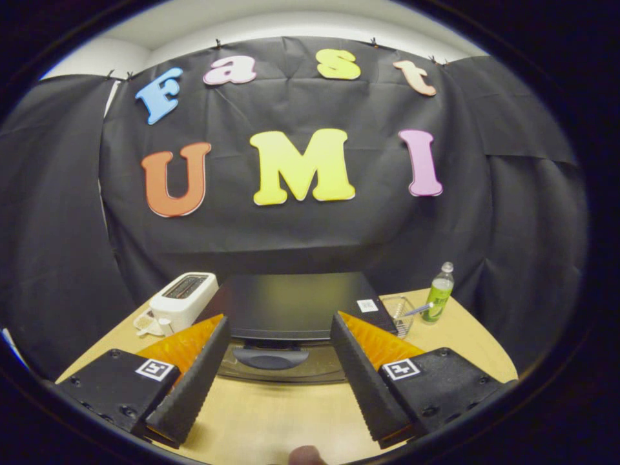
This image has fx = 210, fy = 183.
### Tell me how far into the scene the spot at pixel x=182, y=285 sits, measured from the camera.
0.45 m

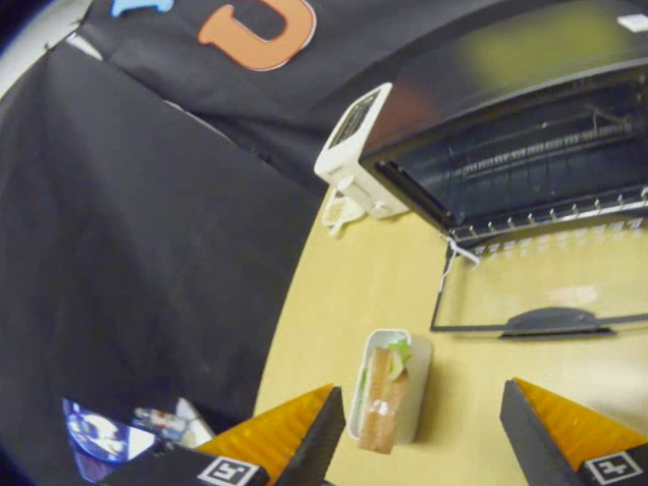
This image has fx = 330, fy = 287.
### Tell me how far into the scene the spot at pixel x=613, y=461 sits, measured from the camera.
0.04 m

